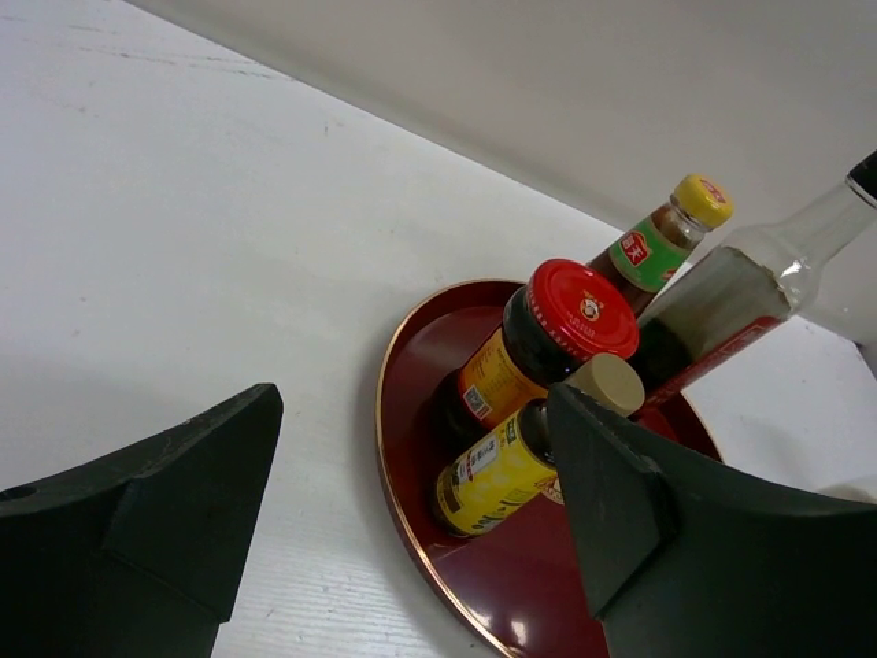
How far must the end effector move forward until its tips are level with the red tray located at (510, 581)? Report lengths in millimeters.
6 mm

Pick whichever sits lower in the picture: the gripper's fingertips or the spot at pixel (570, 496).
the spot at pixel (570, 496)

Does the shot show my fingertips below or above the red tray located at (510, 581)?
above

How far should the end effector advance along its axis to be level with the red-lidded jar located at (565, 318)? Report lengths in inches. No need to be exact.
4 in

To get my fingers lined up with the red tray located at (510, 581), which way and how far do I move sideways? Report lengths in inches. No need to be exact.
right: 2 in

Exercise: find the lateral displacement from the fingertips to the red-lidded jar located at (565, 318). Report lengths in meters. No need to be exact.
right: 0.07 m

